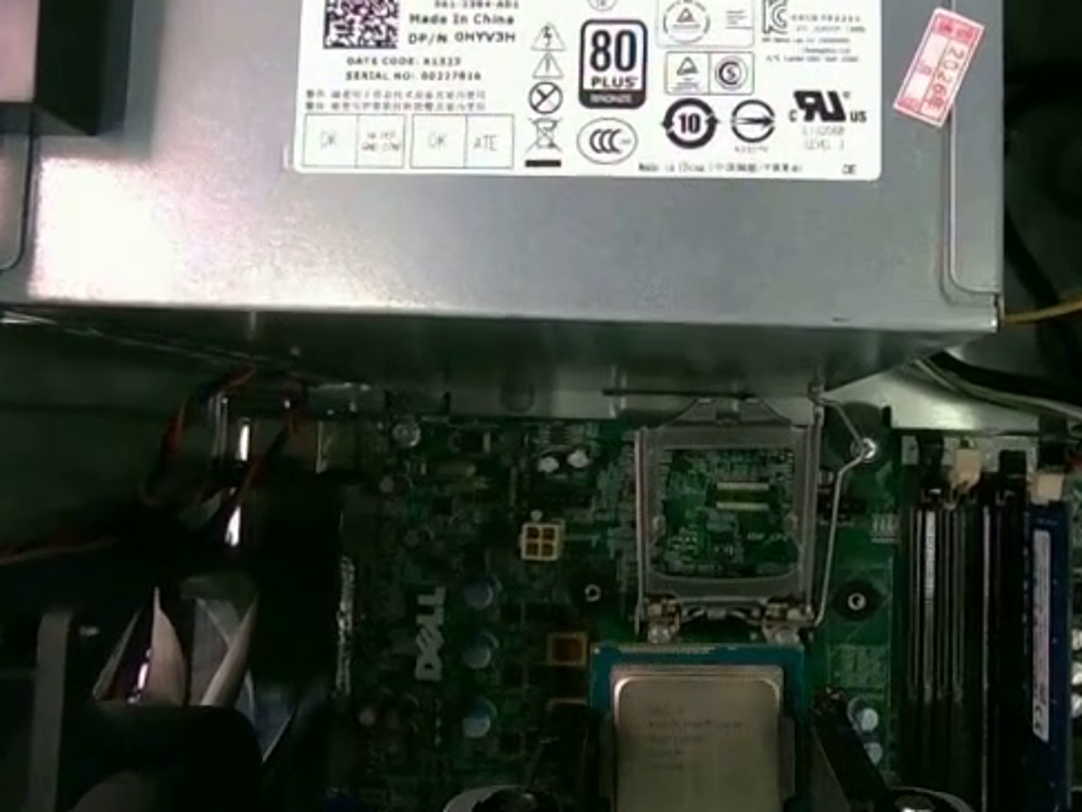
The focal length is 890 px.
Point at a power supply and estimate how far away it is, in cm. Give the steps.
Pixel: (517, 116)
Opposite edges: (128, 114), (1000, 114)
Span in the image = 1000 - 128 = 872 px
Actual span ≈ 11.6 cm
Depth = focal length · actual span / span in the image = 890 · 11.6 / 872 = 11.8 cm
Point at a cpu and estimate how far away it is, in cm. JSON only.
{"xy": [697, 750], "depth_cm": 15.1}
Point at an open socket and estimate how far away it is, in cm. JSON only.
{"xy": [720, 519], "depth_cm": 25.3}
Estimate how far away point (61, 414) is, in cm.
15.6
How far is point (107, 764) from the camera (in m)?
0.139
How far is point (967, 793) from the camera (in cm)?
24.2
